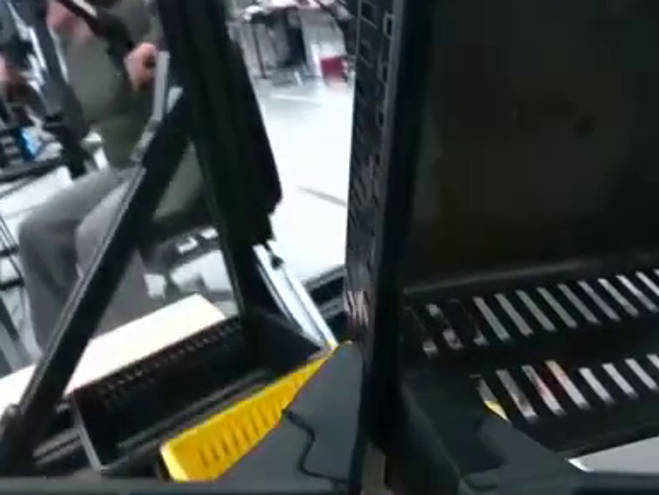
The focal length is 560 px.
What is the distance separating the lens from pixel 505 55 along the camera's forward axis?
0.165m

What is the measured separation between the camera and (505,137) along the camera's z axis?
17.6 cm

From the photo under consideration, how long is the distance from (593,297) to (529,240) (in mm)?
29

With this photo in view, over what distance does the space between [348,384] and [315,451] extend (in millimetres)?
21

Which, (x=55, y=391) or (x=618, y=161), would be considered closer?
(x=618, y=161)

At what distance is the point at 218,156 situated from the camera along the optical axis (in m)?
0.401

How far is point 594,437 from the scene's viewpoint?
148 millimetres

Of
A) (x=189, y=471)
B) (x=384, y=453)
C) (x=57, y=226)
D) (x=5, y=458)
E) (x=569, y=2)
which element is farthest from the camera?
(x=57, y=226)

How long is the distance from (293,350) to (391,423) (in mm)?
323

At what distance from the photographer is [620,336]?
17.8 centimetres

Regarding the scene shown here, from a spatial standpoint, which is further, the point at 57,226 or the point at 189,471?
the point at 57,226

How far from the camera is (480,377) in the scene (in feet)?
0.529

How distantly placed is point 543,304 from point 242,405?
0.198 metres

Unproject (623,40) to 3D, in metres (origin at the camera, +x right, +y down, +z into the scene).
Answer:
(0.090, -0.063, 0.172)

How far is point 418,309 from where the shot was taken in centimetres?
18.1

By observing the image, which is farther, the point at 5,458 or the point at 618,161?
the point at 5,458

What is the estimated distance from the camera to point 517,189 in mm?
186

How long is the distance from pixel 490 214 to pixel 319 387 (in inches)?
4.84

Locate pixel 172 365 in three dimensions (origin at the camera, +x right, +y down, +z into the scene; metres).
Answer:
(-0.122, 0.092, 0.423)

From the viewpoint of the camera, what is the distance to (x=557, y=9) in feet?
0.533

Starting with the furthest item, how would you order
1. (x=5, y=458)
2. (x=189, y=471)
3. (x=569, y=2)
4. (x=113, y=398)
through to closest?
(x=113, y=398) > (x=5, y=458) > (x=189, y=471) > (x=569, y=2)

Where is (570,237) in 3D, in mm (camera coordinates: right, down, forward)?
(86, -3, 198)

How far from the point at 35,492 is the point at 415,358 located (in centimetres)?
14.0
